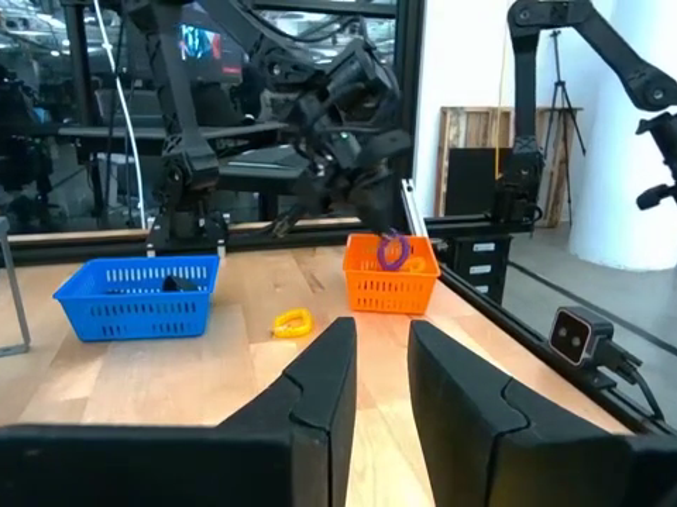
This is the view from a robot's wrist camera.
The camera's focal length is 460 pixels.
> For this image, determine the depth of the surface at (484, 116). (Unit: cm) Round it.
276 centimeters, roughly.
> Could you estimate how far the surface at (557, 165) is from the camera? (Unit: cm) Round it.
I'd say 301 centimeters.
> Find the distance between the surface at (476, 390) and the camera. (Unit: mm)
70 millimeters, roughly.
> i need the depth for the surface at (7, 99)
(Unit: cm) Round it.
About 244 centimeters from the camera.
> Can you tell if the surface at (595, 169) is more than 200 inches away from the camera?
no
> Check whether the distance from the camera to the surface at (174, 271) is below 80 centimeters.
yes
